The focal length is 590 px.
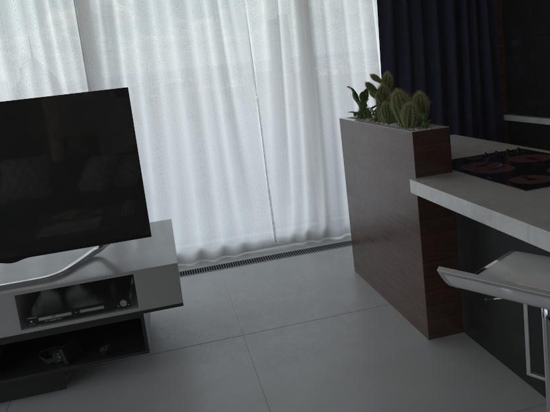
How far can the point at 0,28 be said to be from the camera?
3676mm

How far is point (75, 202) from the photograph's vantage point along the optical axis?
2.70 m

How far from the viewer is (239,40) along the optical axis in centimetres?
400

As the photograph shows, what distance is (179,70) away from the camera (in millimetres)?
3983

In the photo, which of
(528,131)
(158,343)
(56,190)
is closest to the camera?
(56,190)

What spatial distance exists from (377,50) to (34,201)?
8.49ft

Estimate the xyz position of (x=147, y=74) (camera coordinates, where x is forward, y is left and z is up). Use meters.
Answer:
(3.88, 0.84, 0.87)

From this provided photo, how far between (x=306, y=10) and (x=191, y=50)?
2.76 feet

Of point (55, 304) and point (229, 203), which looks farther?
point (229, 203)

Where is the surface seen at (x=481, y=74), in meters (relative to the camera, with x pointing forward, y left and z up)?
(4.39, -1.58, 1.01)

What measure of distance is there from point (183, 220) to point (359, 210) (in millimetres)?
1352

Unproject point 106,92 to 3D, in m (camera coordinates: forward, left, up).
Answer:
(2.63, 0.75, 0.51)

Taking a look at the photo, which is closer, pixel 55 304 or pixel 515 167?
pixel 515 167

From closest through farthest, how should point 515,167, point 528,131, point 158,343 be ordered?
point 515,167 → point 158,343 → point 528,131

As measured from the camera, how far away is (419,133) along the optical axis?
250cm

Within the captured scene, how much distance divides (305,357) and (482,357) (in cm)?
77

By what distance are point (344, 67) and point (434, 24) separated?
740 mm

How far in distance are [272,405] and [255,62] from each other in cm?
244

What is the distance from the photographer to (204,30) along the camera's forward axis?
3914mm

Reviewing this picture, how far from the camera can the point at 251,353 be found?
2.81 meters

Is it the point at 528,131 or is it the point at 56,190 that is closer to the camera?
the point at 56,190

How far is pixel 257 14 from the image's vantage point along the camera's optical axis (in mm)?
3966

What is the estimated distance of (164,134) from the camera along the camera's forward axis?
403 centimetres
